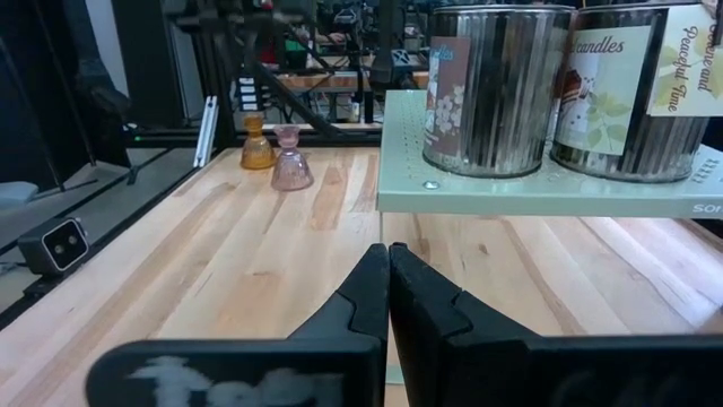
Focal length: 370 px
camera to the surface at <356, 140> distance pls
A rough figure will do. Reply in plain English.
Approximately 760 mm.
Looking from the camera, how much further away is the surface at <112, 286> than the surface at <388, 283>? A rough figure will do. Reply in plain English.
288 mm behind.
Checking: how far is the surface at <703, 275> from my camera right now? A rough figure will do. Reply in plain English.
About 369 mm from the camera.
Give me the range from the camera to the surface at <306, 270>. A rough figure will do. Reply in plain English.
It's about 388 mm away.
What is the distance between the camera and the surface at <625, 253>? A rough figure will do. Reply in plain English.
Close to 404 mm.
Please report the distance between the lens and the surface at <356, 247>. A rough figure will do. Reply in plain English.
The camera is 426 mm from the surface at <356, 247>.
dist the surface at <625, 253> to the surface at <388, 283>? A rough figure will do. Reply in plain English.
Close to 434 mm.
